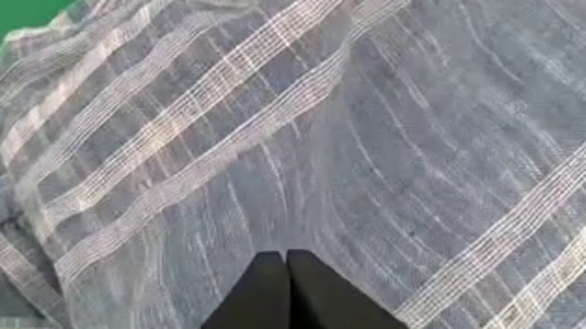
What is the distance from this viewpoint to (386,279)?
0.19 metres

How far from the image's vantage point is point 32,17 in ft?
0.81

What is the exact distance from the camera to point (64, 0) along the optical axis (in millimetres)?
248

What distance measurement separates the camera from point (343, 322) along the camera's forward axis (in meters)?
0.08
